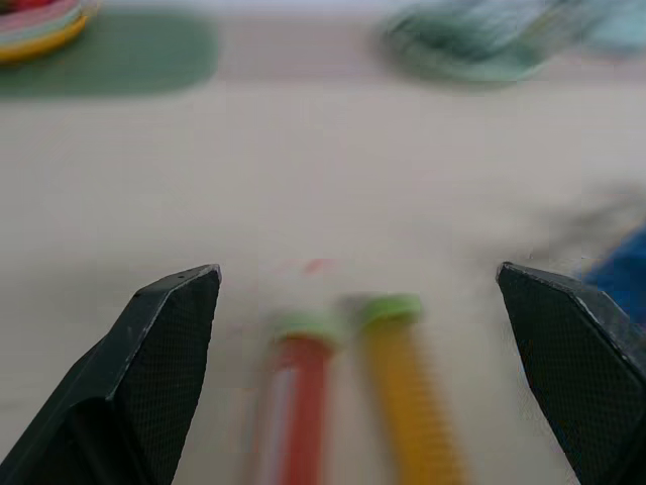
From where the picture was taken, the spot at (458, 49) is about 0.44 m away.
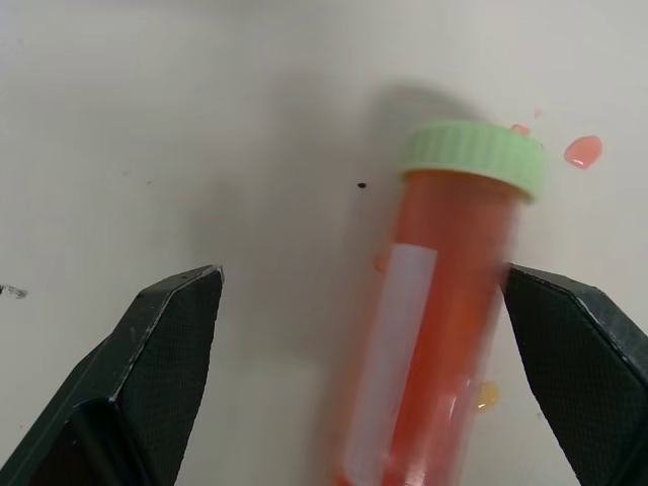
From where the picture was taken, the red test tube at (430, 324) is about 0.09 m away.
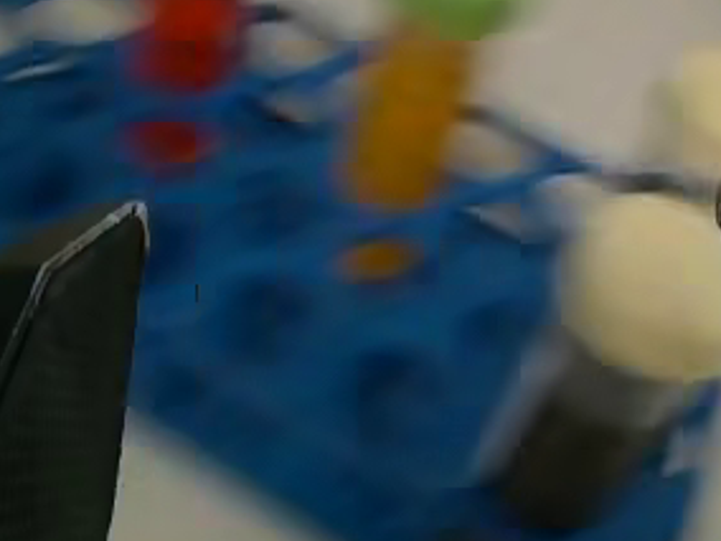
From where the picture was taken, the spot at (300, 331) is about 0.24 m away.
